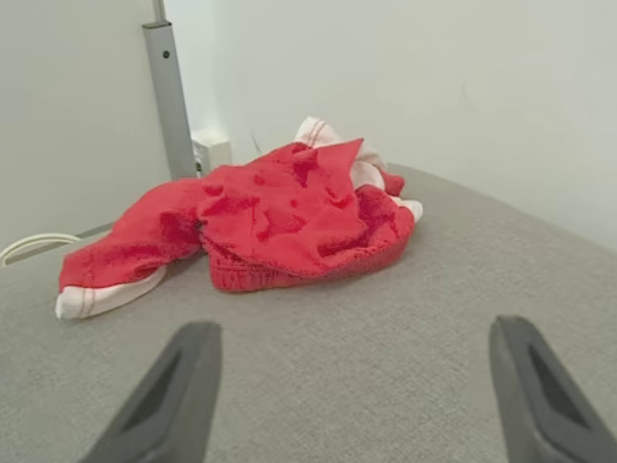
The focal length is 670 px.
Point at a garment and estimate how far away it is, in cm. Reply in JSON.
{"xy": [296, 218], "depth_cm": 42.5}
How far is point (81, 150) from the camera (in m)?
1.030
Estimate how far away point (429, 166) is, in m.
0.795
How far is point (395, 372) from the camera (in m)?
0.336
